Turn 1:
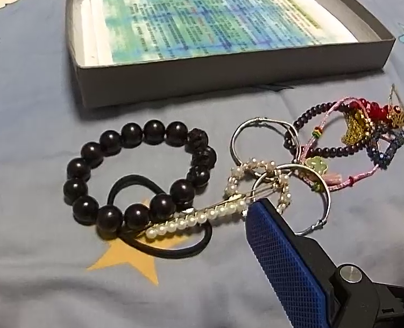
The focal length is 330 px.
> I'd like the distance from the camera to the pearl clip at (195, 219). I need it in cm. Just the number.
18.4
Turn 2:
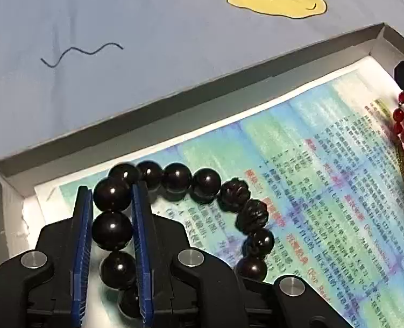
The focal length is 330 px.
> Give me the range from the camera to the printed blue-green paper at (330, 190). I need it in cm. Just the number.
18.2
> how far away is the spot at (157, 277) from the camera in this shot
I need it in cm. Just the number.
7.4
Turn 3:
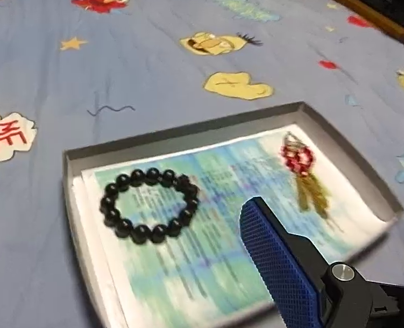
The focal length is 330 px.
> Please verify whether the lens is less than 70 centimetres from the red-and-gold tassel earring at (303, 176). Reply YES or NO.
YES
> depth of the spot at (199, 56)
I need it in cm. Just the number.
52.0
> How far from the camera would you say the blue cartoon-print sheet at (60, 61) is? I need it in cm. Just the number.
44.7
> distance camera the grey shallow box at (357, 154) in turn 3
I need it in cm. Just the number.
35.2
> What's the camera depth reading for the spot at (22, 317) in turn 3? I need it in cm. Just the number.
20.3
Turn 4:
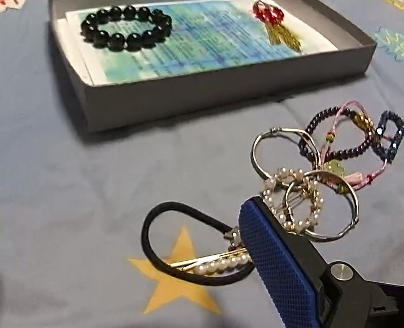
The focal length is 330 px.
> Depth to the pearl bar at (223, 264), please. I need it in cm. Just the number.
16.4
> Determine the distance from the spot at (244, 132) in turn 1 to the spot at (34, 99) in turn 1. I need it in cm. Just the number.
16.0
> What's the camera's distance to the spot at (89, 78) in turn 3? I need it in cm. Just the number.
42.6
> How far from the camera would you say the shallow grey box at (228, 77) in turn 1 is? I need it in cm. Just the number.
23.8
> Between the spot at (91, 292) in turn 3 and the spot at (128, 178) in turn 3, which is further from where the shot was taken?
spot at (128, 178) in turn 3
